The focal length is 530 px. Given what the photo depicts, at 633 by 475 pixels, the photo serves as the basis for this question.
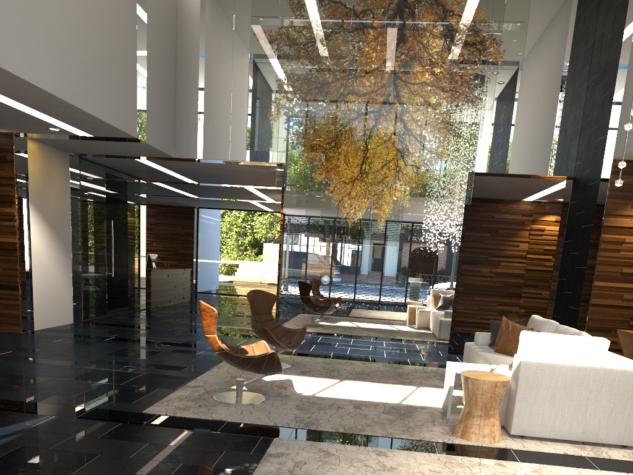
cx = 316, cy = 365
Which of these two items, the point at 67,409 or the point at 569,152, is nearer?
the point at 67,409

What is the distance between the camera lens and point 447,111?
23.3 feet

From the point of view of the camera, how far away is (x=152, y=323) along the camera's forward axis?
32.6ft

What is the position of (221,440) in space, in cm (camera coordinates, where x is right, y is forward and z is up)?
(-70, 392, -55)

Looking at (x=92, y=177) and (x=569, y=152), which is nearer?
(x=569, y=152)

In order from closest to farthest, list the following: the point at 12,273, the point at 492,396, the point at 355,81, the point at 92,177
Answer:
the point at 492,396 → the point at 355,81 → the point at 12,273 → the point at 92,177

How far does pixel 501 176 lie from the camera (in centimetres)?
827

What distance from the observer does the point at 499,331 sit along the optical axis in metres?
6.41

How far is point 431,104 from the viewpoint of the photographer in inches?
280

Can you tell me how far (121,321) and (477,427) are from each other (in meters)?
7.60

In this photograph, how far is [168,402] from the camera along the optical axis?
4.78 metres

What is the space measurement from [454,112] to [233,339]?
460 cm

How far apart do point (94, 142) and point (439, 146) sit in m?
4.89

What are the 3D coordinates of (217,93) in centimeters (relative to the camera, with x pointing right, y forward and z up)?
(-154, 827, 423)

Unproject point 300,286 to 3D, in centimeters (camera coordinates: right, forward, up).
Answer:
(-26, 867, 128)

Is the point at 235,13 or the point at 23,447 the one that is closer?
the point at 23,447

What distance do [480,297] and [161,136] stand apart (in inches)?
272

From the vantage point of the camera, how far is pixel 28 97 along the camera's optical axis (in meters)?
5.52

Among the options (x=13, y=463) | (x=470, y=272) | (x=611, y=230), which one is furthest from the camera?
(x=470, y=272)

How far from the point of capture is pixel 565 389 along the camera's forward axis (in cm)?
426

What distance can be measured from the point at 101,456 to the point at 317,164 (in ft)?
17.6

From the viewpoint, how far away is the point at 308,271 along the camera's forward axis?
8615 mm

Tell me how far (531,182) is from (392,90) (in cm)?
295
